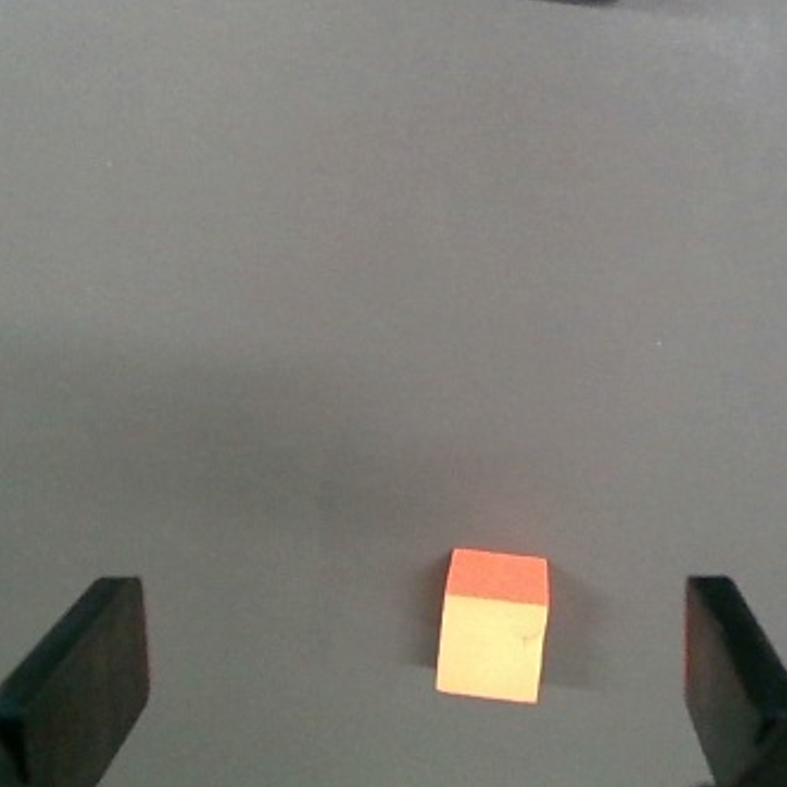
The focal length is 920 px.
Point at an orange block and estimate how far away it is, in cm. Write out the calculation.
Location: (495, 590)
Edge pixels: (485, 698), (502, 554)
Size in the image = sqrt((502 - 485)^2 + (698 - 554)^2) = 145 px
Actual size: about 8.4 cm
Distance from the camera = focal length * actual size / size in the image = 920 * 8.4 / 145 = 53.3 cm
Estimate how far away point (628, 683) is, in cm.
59.6
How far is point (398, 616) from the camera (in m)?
0.60
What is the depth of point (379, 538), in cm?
59.3
